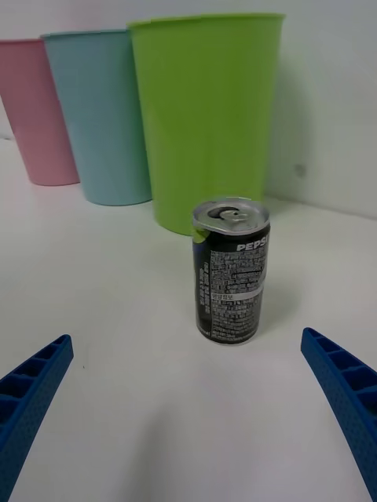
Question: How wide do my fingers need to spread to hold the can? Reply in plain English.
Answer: roughly 49 mm

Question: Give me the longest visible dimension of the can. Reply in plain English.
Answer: Around 111 mm long.

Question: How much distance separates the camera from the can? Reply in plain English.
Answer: The can sits about 192 mm away.

